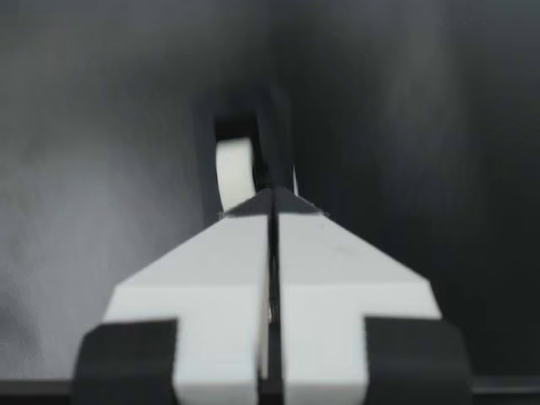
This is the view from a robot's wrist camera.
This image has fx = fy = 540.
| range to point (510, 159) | 14 inches. |
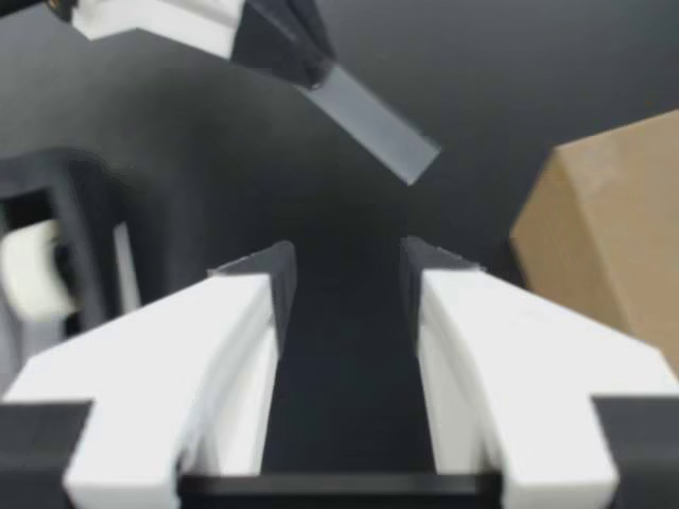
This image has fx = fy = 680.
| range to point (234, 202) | 16 inches. |
